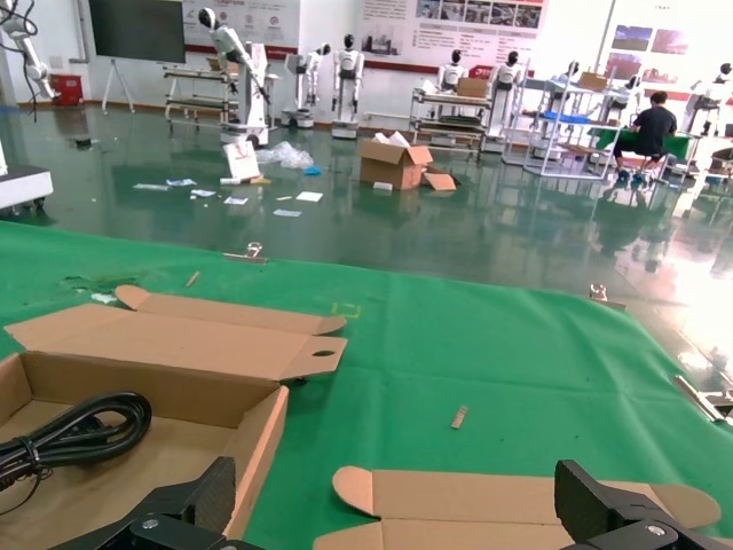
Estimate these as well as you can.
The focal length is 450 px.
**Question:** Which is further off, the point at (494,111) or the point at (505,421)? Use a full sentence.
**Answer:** Of the point at (494,111) and the point at (505,421), the more remote from the camera is the point at (494,111).

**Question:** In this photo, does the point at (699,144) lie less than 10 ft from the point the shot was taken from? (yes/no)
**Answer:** no

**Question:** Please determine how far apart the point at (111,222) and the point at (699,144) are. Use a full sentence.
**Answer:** In the real scene, the point at (111,222) and the point at (699,144) are separated by 17.9 ft, point to point.

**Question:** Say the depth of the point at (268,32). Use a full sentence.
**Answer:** The camera is separated from the point at (268,32) by 17.6 ft.

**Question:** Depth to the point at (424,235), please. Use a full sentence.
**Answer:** Seen from the camera, the point at (424,235) lies at a depth of 10.3 ft.

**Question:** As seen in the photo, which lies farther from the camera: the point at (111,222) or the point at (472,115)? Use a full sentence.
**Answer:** In this photo, of the point at (111,222) and the point at (472,115), the more distant one is the point at (472,115).

